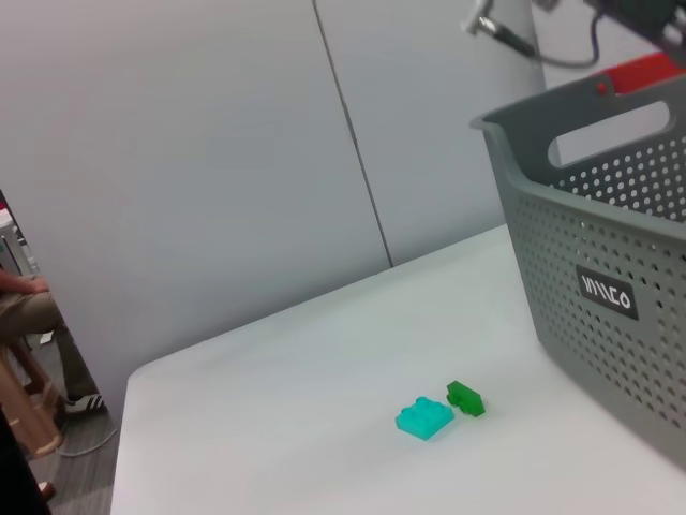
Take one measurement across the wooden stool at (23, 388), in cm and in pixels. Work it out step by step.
True size: about 47.7 cm
Opposite edges: (2, 345), (54, 448)
Size in pixels = sqrt((54 - 2)^2 + (448 - 345)^2) = 115 px
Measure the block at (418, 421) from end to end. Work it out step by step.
True size: about 3.5 cm
Opposite edges: (405, 432), (441, 403)
Size in pixels = sqrt((441 - 405)^2 + (432 - 403)^2) = 46 px
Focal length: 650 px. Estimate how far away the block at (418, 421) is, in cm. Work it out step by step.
Distance from the camera = focal length * true size / size in pixels = 650 * 3.5 / 46 = 49.5 cm
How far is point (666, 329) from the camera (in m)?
0.329
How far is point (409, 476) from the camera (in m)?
0.444
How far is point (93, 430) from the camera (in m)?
2.560
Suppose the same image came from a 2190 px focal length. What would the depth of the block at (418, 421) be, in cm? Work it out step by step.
Distance from the camera = focal length * true size / size in pixels = 2190 * 3.5 / 46 = 166.6 cm
